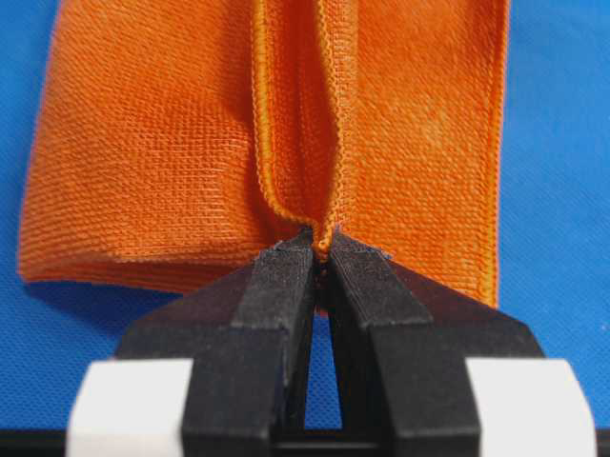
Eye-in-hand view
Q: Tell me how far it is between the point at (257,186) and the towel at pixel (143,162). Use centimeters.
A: 3.4 cm
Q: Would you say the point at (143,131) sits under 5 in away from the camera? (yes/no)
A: no
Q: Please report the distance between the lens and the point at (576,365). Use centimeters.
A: 18.1 cm
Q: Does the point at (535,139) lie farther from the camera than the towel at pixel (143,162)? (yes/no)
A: yes
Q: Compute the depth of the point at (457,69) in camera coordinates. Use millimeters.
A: 201 mm
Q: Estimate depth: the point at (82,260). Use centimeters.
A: 17.1 cm
